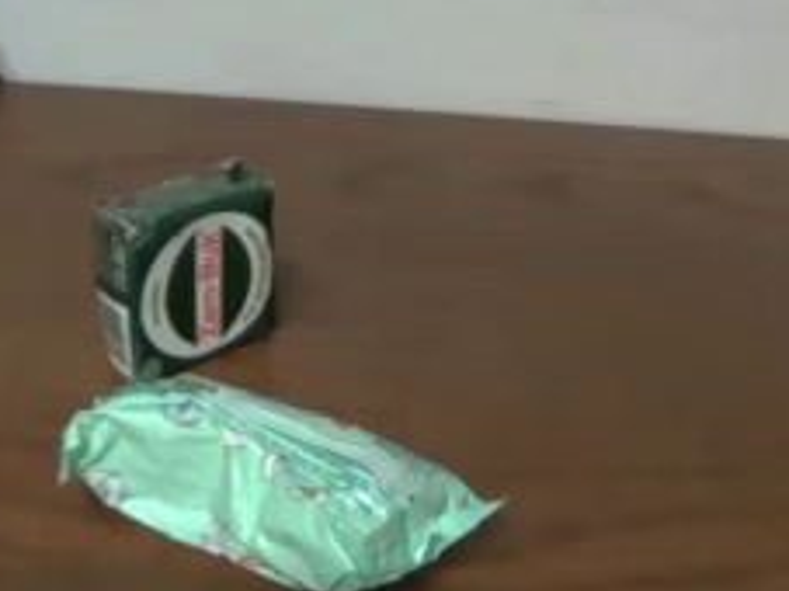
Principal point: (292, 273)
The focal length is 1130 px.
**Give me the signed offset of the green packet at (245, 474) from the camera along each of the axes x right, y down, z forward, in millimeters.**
(-13, 55, 310)

